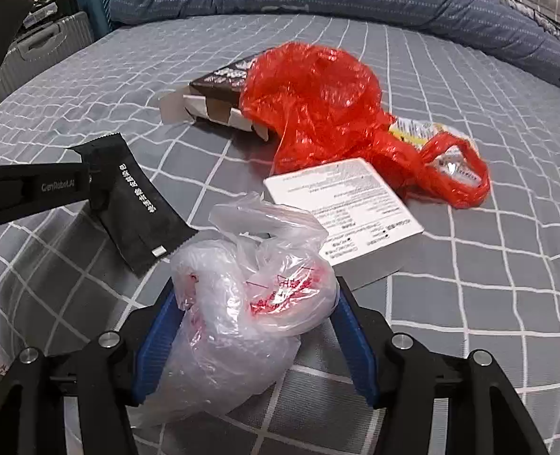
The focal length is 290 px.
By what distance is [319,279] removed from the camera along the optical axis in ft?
0.313

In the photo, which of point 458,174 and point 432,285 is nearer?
point 432,285

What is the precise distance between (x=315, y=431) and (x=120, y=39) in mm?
982

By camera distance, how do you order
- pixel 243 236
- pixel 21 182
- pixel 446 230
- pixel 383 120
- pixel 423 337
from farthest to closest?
pixel 383 120 → pixel 446 230 → pixel 423 337 → pixel 243 236 → pixel 21 182

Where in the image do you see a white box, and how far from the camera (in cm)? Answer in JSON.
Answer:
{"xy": [341, 212], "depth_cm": 15.1}

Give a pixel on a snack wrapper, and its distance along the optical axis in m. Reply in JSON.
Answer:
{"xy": [423, 129], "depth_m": 0.251}

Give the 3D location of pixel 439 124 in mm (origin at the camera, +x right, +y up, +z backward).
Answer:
(167, 103, -256)

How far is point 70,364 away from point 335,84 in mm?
219

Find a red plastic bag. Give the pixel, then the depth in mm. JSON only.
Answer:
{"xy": [314, 108], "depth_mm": 192}

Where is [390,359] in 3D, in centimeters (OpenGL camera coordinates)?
(3.1, -3.7, -7.2)

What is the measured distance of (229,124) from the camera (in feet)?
0.772

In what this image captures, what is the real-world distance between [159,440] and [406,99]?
15.88 inches

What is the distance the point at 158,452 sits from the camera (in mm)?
108

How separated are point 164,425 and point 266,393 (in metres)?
0.056

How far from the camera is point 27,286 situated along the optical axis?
151mm

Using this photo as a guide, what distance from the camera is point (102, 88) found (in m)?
0.372

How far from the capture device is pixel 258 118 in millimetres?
193

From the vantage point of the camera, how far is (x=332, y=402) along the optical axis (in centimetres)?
11.9

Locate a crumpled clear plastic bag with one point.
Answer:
(246,311)

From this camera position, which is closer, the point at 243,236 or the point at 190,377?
the point at 190,377

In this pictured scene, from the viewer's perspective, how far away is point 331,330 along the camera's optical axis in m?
0.145
